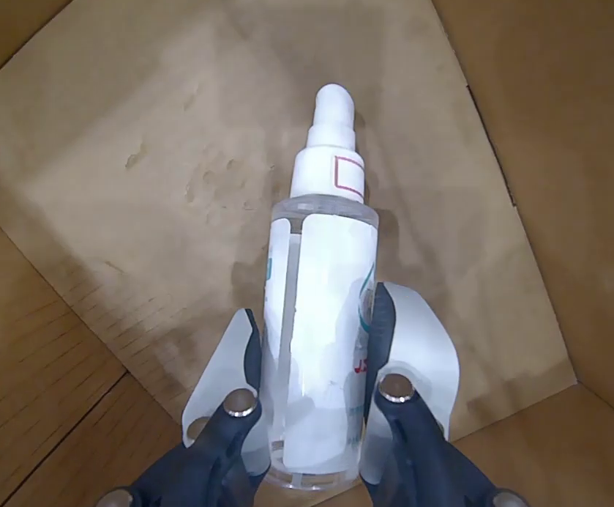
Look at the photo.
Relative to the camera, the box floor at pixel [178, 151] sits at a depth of 0.173 m.
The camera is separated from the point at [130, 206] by 0.180 m.
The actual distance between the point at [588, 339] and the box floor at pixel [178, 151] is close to 0.219 m.
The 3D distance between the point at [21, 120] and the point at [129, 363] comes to 0.130 m.
